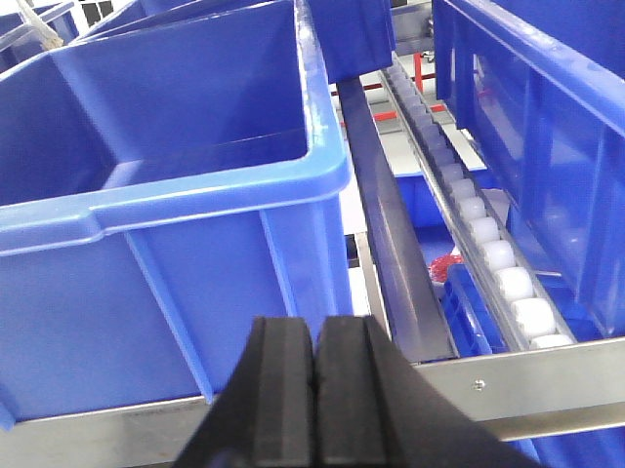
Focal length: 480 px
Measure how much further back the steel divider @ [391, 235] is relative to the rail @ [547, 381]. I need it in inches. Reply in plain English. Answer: The steel divider @ [391, 235] sits deeper in the scene than the rail @ [547, 381], by 4.6 inches.
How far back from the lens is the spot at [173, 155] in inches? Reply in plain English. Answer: In this image, the depth of the spot at [173, 155] is roughly 27.2 inches.
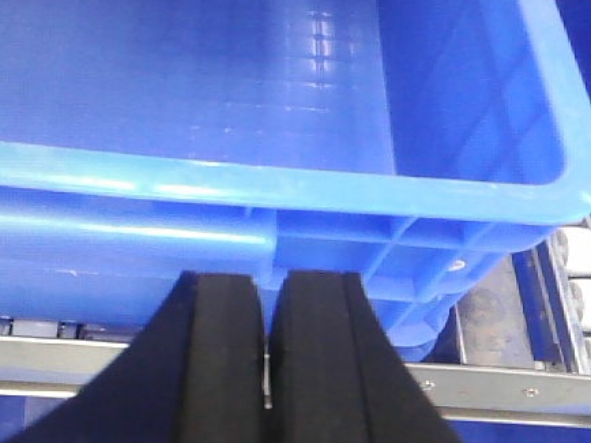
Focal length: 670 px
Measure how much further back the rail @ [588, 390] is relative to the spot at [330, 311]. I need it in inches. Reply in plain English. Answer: The rail @ [588, 390] sits deeper in the scene than the spot at [330, 311], by 10.0 inches.
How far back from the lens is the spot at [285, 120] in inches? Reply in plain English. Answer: In this image, the depth of the spot at [285, 120] is roughly 16.5 inches.
